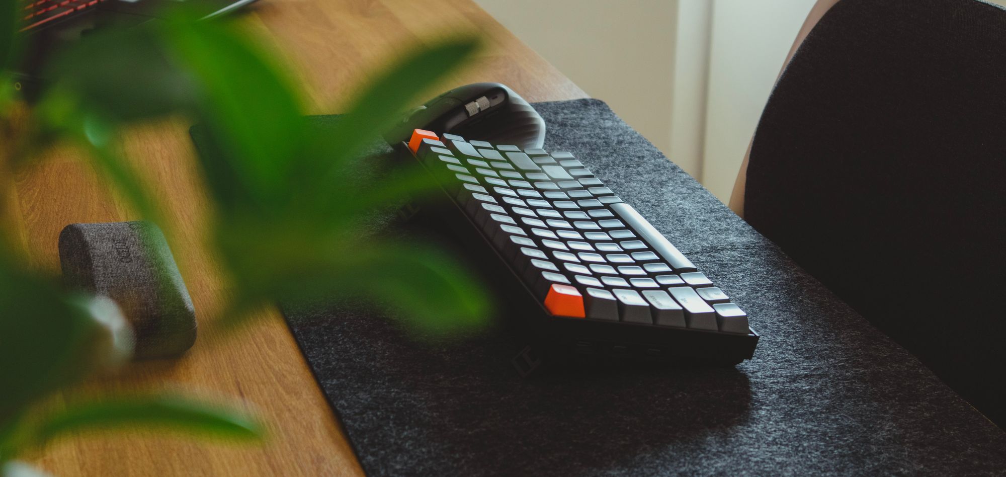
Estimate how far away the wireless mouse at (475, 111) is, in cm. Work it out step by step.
Endpoints: (385, 134), (545, 138)
True span ≈ 14.8 cm
Span in the image = √((545 − 385)² + (138 − 134)²) = 160 px
Focal length ≈ 820 px
Depth = focal length × true span ÷ span in the image = 820 × 14.8 ÷ 160 = 75.8 cm
